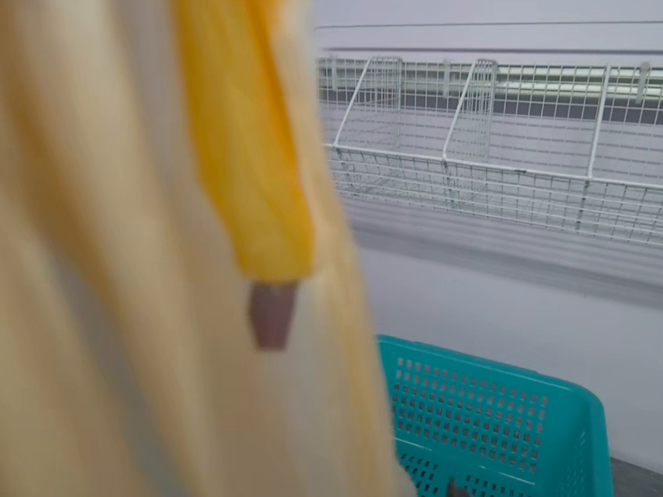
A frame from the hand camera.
Prompt: Report the depth value at point (487, 334). Answer in cm.
Response: 54.8 cm

Prompt: At what distance from the camera does point (639, 493) appear? Answer in cm.
Response: 40.9 cm

Prompt: In this image, which is closer: point (566, 39) or point (418, 13)?
Response: Point (566, 39)

